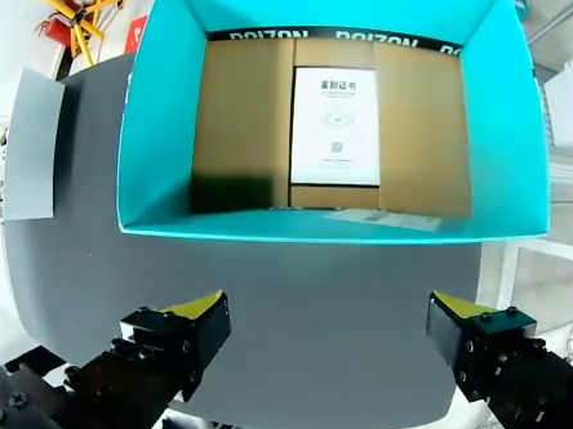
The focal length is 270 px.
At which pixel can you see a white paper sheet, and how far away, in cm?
[337, 126], 33.5 cm

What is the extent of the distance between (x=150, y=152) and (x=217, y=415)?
0.45 m

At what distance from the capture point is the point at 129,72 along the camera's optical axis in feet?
1.27

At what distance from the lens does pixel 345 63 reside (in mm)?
327

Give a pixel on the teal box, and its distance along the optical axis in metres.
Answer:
(163, 116), 0.277 metres

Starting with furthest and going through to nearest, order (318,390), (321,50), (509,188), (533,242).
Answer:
(533,242) > (318,390) > (321,50) > (509,188)

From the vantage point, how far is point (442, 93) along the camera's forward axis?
307 millimetres

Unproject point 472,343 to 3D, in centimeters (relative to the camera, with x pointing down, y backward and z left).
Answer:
(4.3, -6.6, -5.8)

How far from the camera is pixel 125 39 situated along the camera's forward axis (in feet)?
3.63

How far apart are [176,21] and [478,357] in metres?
0.40

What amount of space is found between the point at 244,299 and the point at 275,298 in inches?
1.76

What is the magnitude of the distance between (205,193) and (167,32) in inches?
8.57

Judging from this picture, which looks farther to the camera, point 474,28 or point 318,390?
point 318,390

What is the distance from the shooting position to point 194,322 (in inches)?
3.50

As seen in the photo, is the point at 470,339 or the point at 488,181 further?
the point at 488,181

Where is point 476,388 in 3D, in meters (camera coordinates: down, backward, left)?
(0.058, -0.058, -0.057)

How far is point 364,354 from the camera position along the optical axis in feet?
1.15

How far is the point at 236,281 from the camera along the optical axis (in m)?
0.37

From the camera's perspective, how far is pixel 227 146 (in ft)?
1.17
